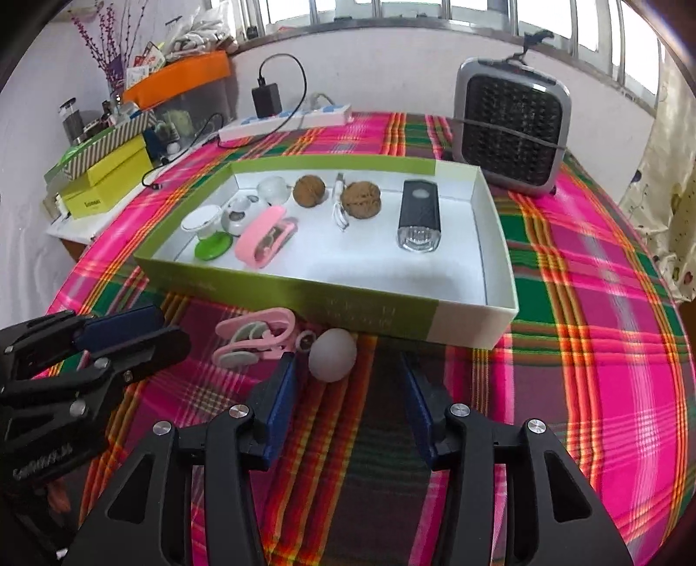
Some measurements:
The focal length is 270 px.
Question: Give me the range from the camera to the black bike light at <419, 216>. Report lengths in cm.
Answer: It's 16.3 centimeters away.

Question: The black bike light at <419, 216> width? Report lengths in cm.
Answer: It measures about 2.6 centimeters.

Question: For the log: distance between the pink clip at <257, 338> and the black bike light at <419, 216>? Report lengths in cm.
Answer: Somewhere around 12.1 centimeters.

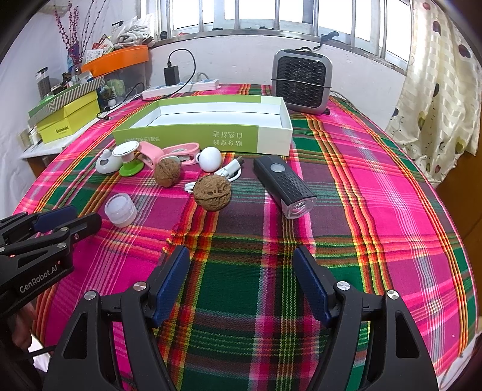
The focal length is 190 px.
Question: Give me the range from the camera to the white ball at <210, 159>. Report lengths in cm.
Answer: It's 17.5 centimeters away.

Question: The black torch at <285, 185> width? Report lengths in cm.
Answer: It measures about 2.8 centimeters.

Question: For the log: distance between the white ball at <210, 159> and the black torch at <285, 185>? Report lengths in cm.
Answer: Somewhere around 7.7 centimeters.

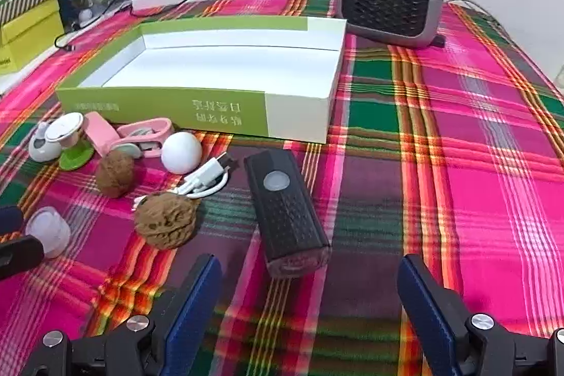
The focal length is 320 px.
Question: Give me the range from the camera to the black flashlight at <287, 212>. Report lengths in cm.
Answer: It's 13.7 centimeters away.

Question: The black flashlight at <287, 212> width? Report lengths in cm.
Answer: It measures about 2.6 centimeters.

